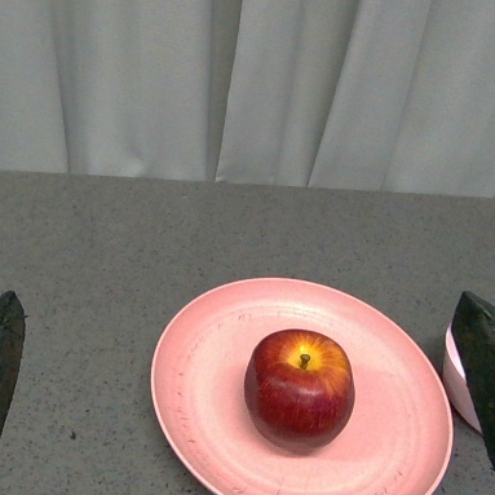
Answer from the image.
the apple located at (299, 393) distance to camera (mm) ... 336
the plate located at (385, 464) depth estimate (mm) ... 370
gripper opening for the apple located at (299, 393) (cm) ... 7.3
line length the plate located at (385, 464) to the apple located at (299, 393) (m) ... 0.101
